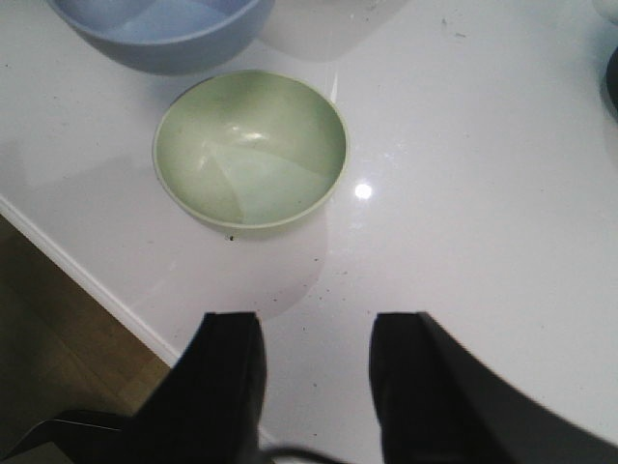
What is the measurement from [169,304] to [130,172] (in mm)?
117

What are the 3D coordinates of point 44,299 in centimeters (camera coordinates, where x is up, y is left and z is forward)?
(-17.4, 57.9, 106.5)

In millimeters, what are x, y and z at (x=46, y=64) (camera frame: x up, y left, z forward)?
(140, 232, 431)

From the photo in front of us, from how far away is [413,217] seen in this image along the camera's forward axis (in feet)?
1.221

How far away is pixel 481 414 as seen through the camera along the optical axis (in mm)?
73

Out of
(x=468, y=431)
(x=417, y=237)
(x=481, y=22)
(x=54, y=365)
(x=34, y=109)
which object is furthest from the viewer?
(x=54, y=365)

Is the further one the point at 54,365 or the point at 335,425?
the point at 54,365

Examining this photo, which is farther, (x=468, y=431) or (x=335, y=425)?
(x=335, y=425)

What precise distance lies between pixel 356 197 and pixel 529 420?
309 millimetres

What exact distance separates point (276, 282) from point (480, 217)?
0.551 ft

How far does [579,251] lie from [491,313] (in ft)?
0.299

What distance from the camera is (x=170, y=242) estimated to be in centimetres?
35.3

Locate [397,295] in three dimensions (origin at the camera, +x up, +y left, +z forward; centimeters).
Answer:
(-5.3, -6.6, 34.1)

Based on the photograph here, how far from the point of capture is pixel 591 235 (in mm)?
371

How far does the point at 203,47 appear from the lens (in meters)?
0.261

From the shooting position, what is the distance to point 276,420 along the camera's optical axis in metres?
0.299

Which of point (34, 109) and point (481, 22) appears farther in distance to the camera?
point (481, 22)

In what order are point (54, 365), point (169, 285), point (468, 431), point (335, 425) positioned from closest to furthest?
1. point (468, 431)
2. point (335, 425)
3. point (169, 285)
4. point (54, 365)

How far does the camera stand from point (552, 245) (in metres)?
0.366

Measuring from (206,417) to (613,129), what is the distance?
464mm

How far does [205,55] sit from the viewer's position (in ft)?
0.884

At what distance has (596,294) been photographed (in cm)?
34.8

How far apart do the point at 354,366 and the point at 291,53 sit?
0.956ft
